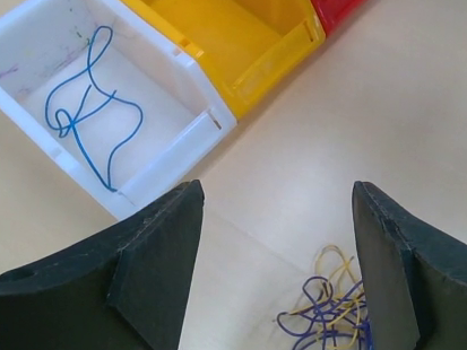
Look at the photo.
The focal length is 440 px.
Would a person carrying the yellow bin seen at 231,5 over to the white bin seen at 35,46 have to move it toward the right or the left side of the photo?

left

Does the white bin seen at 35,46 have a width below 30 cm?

yep

